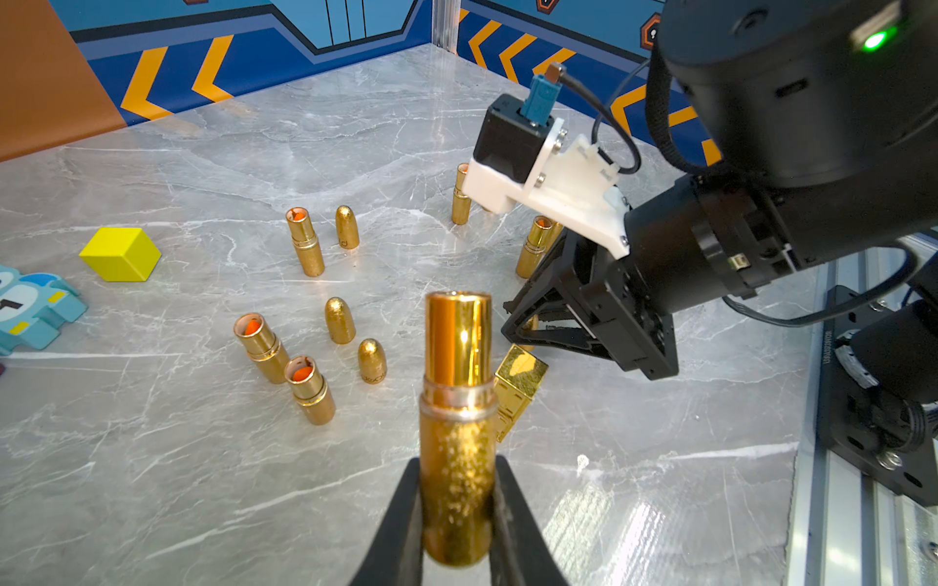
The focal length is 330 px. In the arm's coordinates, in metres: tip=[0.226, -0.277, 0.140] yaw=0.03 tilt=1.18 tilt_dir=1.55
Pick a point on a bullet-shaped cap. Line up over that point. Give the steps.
Bullet-shaped cap: at (340, 322)
Where the gripper would land: (459, 472)
Gap right in the picture ≈ -0.075 m
Gap up in the picture ≈ 0.114 m
Picture right, in the arm's axes = (cos(yaw), sin(yaw)) = (cos(0.03), sin(0.03)) = (1.000, 0.030)
Picture up, in the arm's axes = (-sin(yaw), cos(yaw)) = (-0.030, 1.000)
Move = gap right × picture right + gap up × picture up = -0.075 × (1.000, 0.030) + 0.114 × (-0.030, 1.000) = (-0.078, 0.112) m
Target = tip + move = (0.226, -0.277) + (-0.078, 0.112) = (0.148, -0.165) m
Distance to move = √((-0.078)² + 0.112²) = 0.136 m
Lined up to begin with (within 0.02 m)? 0.136 ≥ 0.02, so no
